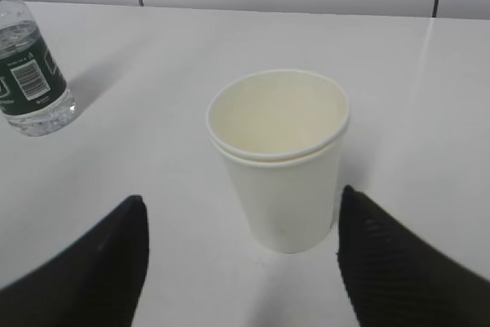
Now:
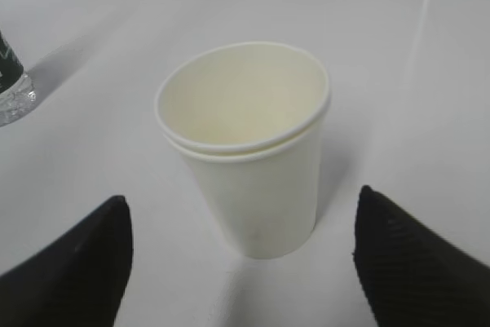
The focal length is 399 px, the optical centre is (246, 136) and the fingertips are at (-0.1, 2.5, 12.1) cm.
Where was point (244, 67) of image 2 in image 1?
[276, 89]
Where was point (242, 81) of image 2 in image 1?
[274, 101]
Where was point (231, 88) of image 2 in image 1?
[264, 106]
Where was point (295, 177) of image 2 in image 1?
[319, 181]
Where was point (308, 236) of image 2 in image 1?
[326, 234]
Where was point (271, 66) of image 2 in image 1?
[300, 90]
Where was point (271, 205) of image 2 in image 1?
[297, 205]
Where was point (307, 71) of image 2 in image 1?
[332, 95]
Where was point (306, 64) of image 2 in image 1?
[331, 89]
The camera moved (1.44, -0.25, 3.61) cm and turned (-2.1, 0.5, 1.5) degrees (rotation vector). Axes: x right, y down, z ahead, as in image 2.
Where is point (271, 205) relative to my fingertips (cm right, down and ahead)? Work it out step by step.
In image 1: (297, 205)
Lens distortion: small
Without the rotation = (297, 205) rotated by (2.1, -0.5, -1.5) degrees = (295, 189)
Disparity in x = 295 − 271 = 24 px
Pixels from centre = 295 − 246 = 49 px
Depth = (focal length × move right − pixels from centre × move ahead) / disparity = (399 × 1.44 − 49 × 3.61) / 24 = (574.56 − 176.89) / 24 = 397.67 / 24 = 16.6 cm
Right of the camera = (x − centre x) × depth / focal length = (271 − 246) × 16.6 / 399 = 1.0 cm
Down from the camera = (y − centre y) × depth / focal length = (205 − 136) × 16.6 / 399 = 2.9 cm
Offset = (right, down, depth) − fingertips = (1.0, 2.9, 16.6) − (-0.1, 2.5, 12.1) = (1.1, 0.4, 4.5) cm
If I closed now, would that point be between the fingertips? no
